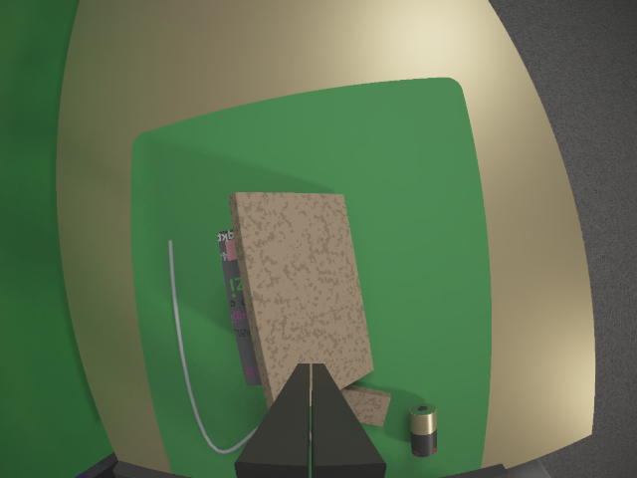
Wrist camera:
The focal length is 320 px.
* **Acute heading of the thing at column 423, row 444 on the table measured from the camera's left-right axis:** 82 degrees
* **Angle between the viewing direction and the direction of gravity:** 11 degrees
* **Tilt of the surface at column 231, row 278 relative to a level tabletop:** 0 degrees
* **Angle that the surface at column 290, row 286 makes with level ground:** 55 degrees
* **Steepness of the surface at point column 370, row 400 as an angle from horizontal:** 1 degree
